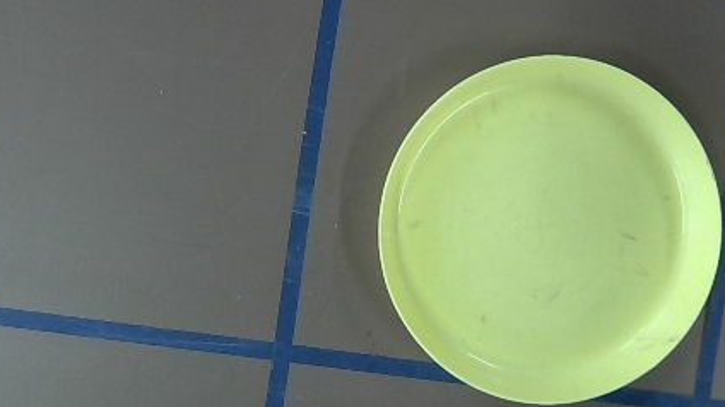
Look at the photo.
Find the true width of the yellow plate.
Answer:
Roughly 0.184 m.
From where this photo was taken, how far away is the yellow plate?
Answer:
Roughly 0.431 m.
